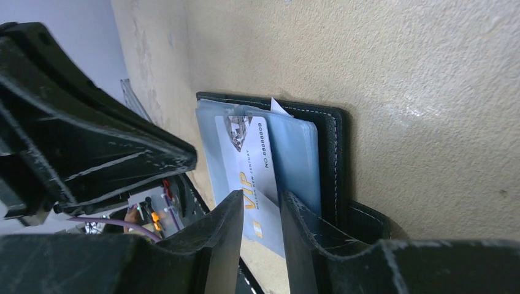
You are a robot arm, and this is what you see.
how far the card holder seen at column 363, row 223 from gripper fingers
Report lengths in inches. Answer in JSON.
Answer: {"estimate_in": 2.3}
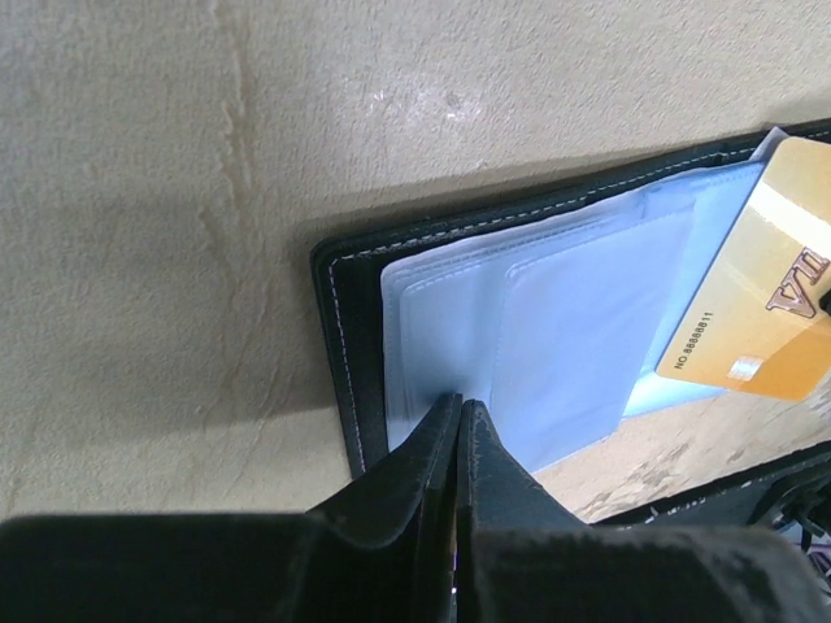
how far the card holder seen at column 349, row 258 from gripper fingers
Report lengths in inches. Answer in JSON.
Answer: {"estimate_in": 2.3}
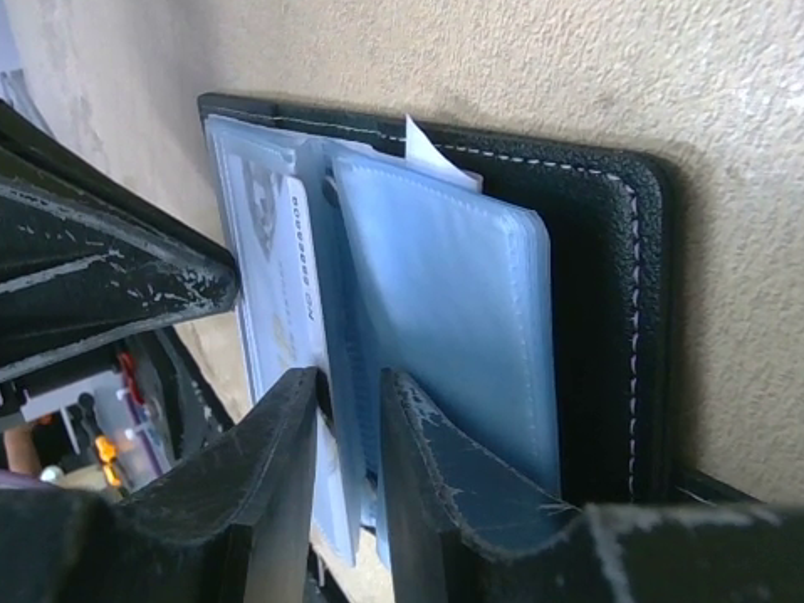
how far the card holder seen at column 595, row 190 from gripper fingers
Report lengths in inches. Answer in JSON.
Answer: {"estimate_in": 3.0}
